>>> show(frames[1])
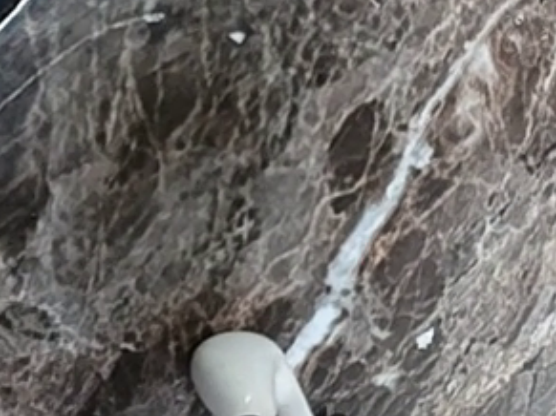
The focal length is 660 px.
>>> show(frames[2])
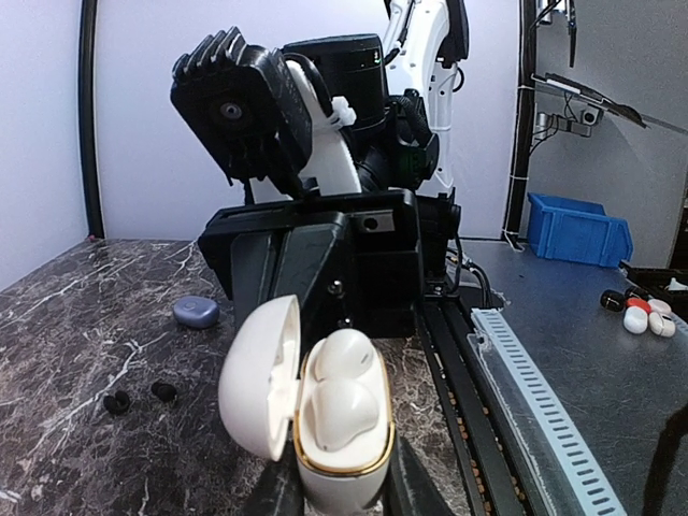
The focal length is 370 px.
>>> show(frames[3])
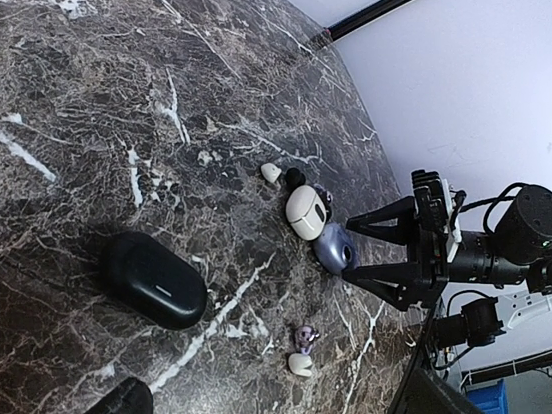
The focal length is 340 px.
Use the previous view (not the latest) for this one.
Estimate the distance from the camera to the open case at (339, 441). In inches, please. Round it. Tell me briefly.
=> Close to 3 inches.
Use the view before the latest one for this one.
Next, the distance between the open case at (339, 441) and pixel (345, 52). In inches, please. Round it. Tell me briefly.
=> Around 7 inches, point to point.
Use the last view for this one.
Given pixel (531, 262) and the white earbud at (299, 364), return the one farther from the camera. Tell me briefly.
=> Pixel (531, 262), by depth.
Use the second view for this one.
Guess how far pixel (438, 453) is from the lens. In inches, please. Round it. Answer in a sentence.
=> Pixel (438, 453) sits about 10 inches away.
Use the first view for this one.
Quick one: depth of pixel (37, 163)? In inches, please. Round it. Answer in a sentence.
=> The depth is 4 inches.
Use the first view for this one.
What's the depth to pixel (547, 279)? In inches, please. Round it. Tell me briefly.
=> Somewhere near 5 inches.
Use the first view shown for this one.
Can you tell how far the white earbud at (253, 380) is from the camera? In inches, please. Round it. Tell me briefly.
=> About 4 inches.
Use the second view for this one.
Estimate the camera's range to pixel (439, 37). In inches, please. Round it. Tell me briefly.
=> Somewhere near 13 inches.
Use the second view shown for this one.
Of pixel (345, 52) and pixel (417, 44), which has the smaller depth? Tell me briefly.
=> Closer: pixel (345, 52)
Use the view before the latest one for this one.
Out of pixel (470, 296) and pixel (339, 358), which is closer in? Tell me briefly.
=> Going with pixel (339, 358).
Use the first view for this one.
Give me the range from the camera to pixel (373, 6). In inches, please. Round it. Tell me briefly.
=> Depth: 4 inches.
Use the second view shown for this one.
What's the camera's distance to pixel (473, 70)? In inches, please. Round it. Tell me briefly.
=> Looks like 27 inches.
